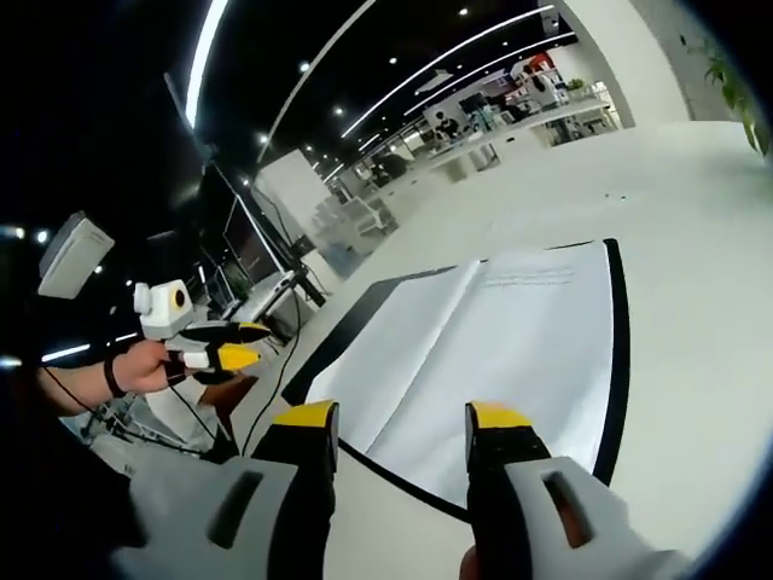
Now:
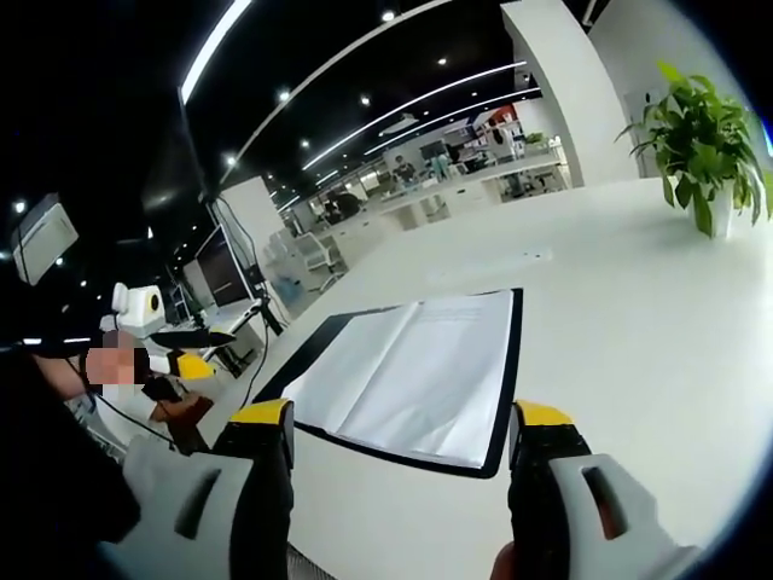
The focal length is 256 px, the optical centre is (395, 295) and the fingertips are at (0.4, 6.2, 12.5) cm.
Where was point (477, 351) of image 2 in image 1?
[573, 322]
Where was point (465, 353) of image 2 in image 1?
[557, 325]
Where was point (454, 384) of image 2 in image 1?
[547, 368]
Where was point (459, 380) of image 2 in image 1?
[553, 362]
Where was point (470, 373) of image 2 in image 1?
[567, 353]
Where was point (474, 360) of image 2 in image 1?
[570, 335]
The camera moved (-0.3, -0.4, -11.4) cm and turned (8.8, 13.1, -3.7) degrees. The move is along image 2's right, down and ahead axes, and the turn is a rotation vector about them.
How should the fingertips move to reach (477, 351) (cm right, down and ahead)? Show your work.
Match in image 1: (573, 322)
Lens distortion: too large to triangulate
Depth by eye: about 31.9 cm
Right of the camera: about 10.7 cm
Down from the camera: about 7.3 cm
Offset = (right, down, depth) - fingertips = (10.7, 7.3, 31.9) - (0.4, 6.2, 12.5) = (10.3, 1.1, 19.4) cm
Would closing now pinch that exact spot? no
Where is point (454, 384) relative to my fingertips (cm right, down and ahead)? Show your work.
Match in image 1: (547, 368)
Lens distortion: too large to triangulate
Depth by eye: about 28.2 cm
Right of the camera: about 6.9 cm
Down from the camera: about 10.5 cm
Offset = (right, down, depth) - fingertips = (6.9, 10.5, 28.2) - (0.4, 6.2, 12.5) = (6.5, 4.3, 15.7) cm
Would closing now pinch that exact spot? no
